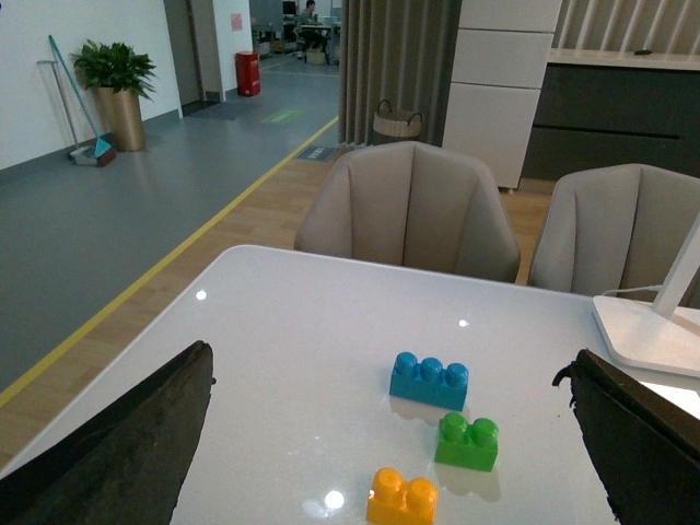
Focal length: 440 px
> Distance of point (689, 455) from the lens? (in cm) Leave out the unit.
6.8
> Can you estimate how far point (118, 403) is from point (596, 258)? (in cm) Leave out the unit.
100.2
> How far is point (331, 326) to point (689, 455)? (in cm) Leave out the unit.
64.6
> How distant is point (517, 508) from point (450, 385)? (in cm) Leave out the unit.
14.6
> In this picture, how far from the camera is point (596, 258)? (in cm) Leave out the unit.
90.7
